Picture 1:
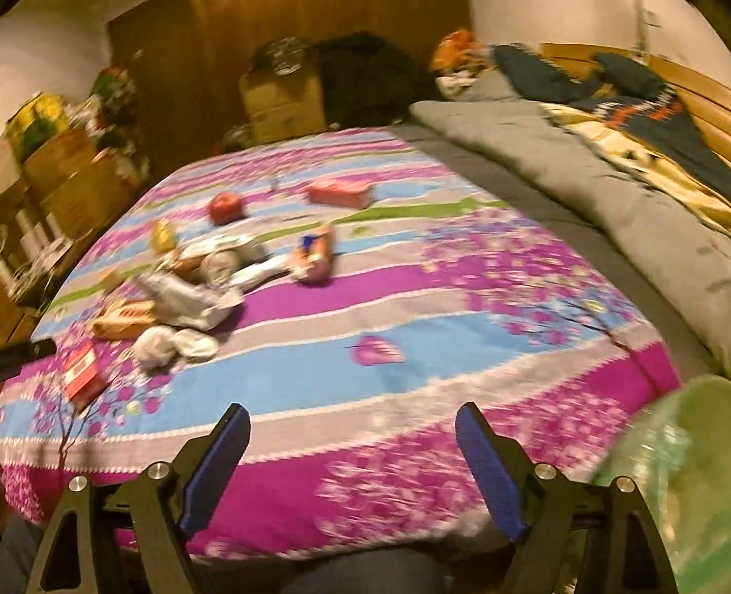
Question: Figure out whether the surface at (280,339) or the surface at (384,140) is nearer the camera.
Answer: The surface at (280,339), by the look of it.

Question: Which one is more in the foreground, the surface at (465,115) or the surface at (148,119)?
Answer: The surface at (465,115) sits closer.

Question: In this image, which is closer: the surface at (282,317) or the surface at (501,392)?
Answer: The surface at (501,392) is nearer.

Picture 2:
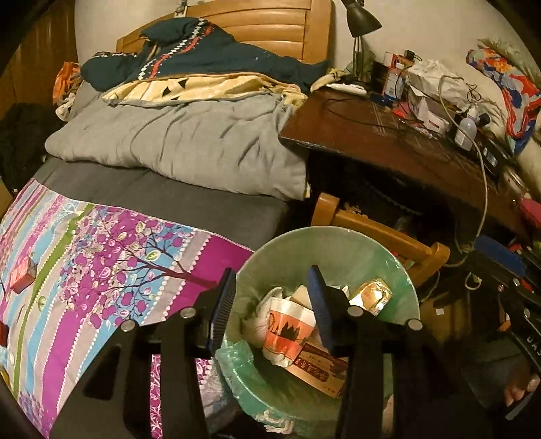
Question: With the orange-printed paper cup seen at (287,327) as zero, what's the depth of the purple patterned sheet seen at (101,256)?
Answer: Roughly 4.5 cm farther from the camera.

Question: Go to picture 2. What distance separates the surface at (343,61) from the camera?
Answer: Depth: 74.2 cm.

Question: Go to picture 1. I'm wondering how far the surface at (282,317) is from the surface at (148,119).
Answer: Straight line: 267.1 cm.

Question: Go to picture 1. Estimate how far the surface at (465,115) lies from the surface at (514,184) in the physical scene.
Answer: Around 48.0 cm, point to point.

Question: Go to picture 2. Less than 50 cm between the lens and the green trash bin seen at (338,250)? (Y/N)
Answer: Y.

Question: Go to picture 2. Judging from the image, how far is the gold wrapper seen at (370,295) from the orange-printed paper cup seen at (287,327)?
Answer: That's roughly 12.5 cm.

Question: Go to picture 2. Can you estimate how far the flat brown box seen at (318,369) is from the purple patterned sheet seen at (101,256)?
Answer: The distance is about 41.3 cm.

